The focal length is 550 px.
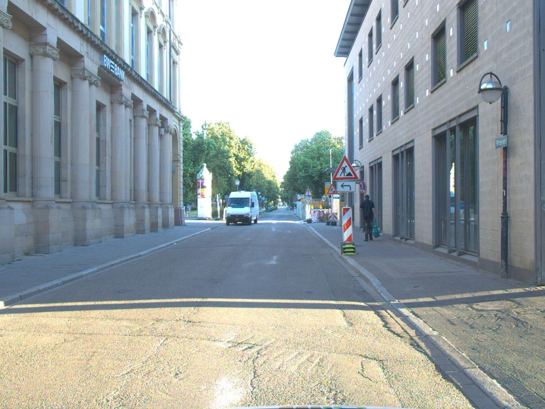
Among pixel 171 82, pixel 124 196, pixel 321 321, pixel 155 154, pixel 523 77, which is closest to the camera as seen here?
pixel 321 321

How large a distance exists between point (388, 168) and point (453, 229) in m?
7.40

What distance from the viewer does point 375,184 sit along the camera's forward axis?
85.9 ft

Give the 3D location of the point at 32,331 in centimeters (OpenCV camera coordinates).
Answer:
(-305, 153, 711)

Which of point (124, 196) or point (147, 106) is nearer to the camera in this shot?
point (124, 196)

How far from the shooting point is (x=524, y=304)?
7.79 meters

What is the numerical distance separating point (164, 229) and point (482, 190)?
22.7 meters

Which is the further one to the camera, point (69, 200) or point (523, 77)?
point (69, 200)

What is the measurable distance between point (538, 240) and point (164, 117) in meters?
26.1

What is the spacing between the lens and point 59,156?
63.0 feet

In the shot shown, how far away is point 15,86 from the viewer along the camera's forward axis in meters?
16.2

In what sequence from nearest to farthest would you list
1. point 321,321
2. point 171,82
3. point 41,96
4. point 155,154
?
point 321,321
point 41,96
point 155,154
point 171,82

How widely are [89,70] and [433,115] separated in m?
12.1

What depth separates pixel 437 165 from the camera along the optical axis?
15.7 metres

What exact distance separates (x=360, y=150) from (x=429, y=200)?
15.2 m

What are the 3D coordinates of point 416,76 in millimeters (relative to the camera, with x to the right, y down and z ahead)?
(4705, -4004, 17850)

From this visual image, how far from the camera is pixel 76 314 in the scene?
8246 millimetres

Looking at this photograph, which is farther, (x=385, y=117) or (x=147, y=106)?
(x=147, y=106)

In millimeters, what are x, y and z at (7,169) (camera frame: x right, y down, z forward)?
(-7343, -927, 15560)

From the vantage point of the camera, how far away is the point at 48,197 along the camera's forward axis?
16616mm

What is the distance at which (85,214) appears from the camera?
63.7 ft

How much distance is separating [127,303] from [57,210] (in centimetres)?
907

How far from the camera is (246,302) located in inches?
347
